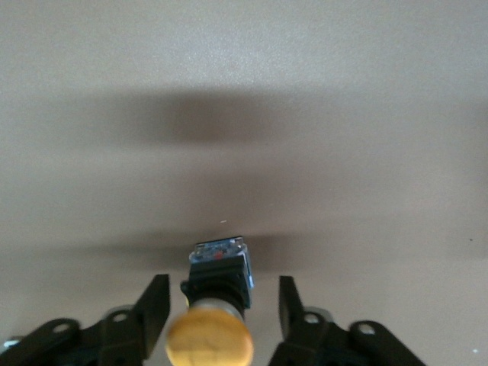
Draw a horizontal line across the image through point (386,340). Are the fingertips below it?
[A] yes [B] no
[B]

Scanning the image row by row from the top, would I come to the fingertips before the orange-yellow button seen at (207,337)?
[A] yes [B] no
[A]

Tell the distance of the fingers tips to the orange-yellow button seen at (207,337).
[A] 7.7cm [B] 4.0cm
[B]

